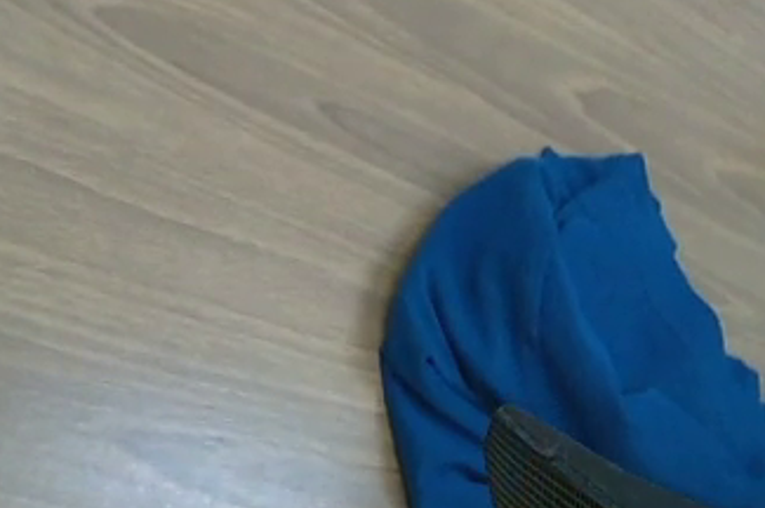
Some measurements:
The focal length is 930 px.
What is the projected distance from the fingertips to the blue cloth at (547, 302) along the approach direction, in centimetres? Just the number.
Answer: 14.3
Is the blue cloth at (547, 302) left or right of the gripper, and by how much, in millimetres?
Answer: right 115
